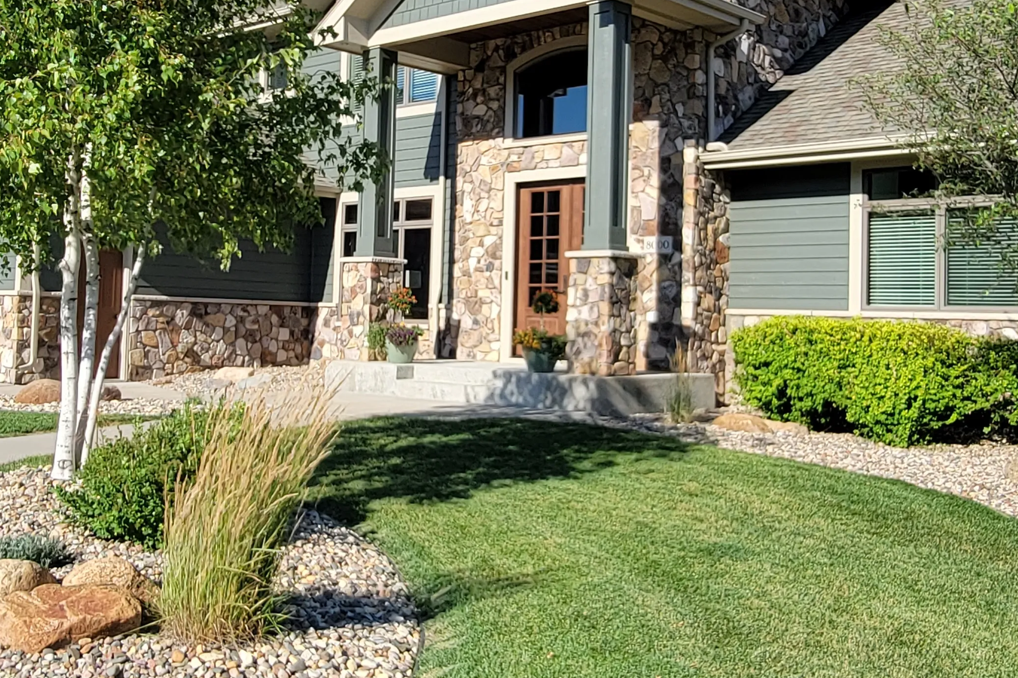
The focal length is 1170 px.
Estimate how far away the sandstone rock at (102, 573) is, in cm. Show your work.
Edge pixels: (62, 576), (143, 579)
Real span ≈ 35.0 cm
Apparent span = √((143 - 62)² + (579 - 576)²) = 81 px
Distance from the camera = focal length × real span / apparent span = 1170 × 35.0 / 81 = 505.6 cm
